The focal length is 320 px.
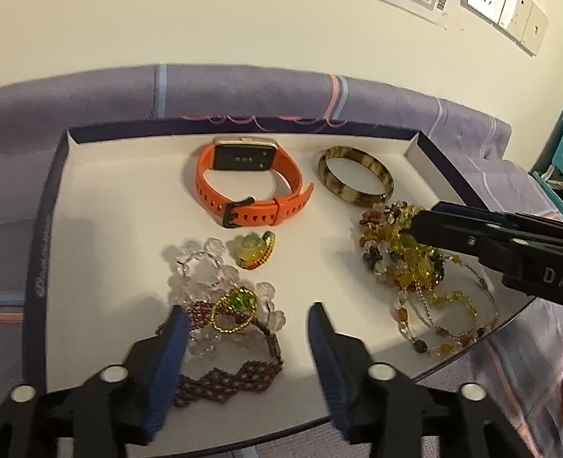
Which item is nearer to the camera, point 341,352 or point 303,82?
point 341,352

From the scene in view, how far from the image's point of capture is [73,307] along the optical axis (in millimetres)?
123

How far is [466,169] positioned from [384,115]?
114 mm

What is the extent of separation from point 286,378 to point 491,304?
0.166 m

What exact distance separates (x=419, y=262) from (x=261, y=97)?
0.187 m

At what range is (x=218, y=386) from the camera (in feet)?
0.394

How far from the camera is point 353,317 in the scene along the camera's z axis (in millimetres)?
162

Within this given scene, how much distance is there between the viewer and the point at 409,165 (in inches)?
11.24

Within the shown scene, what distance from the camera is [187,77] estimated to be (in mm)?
233

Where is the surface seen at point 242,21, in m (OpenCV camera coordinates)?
(-0.029, -0.176, 0.231)

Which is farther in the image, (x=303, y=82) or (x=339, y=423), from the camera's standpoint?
(x=303, y=82)

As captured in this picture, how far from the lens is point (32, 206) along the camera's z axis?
0.152m

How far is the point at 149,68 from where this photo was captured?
22.0cm

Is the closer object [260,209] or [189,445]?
[189,445]

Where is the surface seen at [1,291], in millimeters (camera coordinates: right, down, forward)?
(-141, 32, 114)

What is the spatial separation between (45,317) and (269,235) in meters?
0.116

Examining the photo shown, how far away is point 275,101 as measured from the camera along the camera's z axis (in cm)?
27.2

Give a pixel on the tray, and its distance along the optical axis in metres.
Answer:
(37, 269), 0.105 metres

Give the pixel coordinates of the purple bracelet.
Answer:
[228,377]
